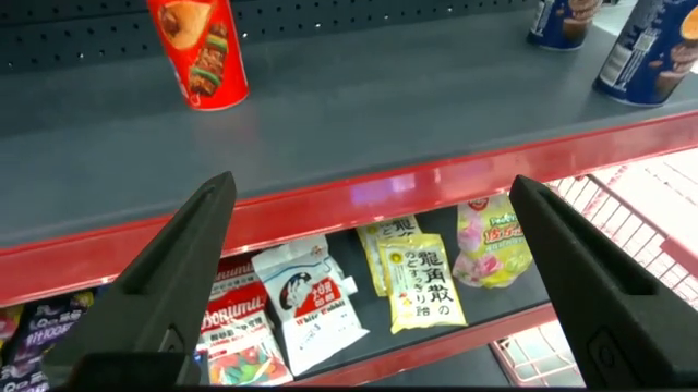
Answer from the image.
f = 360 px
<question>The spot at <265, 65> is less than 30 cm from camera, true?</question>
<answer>No.</answer>
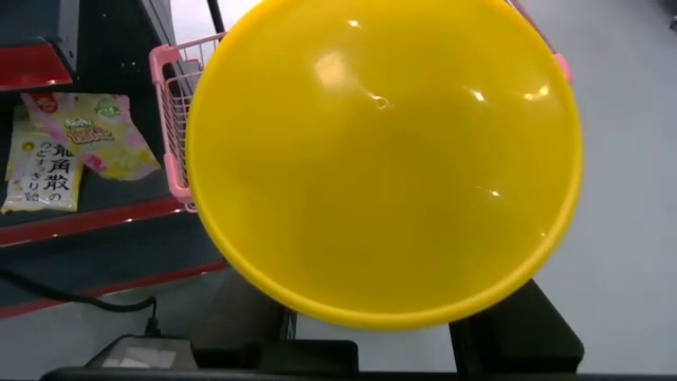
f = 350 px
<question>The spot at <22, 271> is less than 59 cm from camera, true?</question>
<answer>No.</answer>
